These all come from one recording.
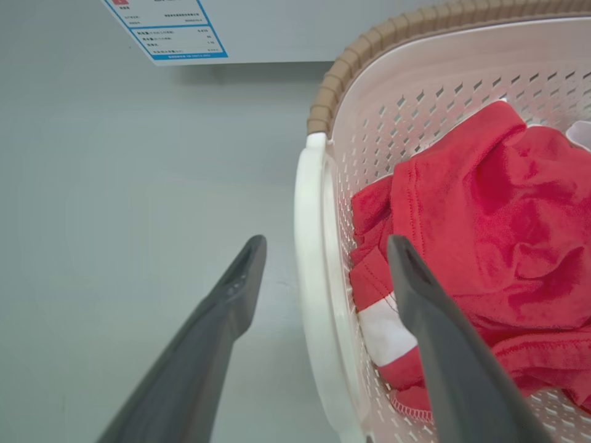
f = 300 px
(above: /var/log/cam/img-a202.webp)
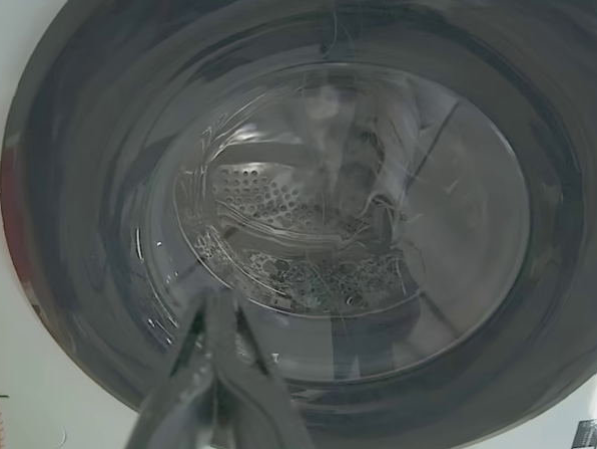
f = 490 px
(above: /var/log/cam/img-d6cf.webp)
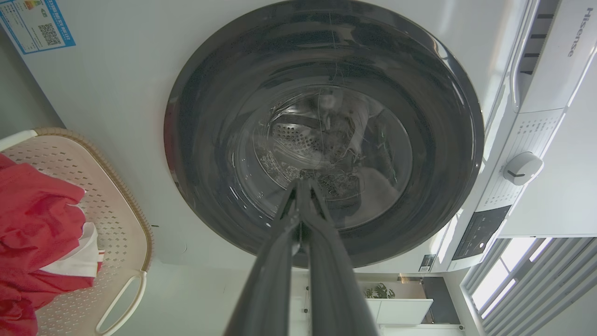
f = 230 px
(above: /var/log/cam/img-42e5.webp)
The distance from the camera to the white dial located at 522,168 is 34.4cm.
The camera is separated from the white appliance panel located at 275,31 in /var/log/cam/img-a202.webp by 24.0cm.
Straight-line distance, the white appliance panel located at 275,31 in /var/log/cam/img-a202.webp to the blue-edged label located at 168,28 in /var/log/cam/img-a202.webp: 8.1cm.
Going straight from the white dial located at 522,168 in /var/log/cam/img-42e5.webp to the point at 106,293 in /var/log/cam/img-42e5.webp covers 73.5cm.
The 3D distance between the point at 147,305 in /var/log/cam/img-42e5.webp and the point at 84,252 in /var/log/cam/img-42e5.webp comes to 35.5cm.
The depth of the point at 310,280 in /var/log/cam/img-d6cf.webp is 48.0cm.
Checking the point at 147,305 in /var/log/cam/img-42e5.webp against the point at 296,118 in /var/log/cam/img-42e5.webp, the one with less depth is the point at 296,118 in /var/log/cam/img-42e5.webp.
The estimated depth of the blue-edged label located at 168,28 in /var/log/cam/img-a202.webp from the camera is 23.9cm.
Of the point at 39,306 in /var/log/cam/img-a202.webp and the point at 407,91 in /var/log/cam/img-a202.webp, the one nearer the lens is the point at 407,91 in /var/log/cam/img-a202.webp.
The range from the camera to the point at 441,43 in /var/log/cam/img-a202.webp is 15.7cm.
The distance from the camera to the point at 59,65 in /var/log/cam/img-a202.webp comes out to 35.8cm.
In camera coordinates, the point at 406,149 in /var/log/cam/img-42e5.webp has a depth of 35.3cm.
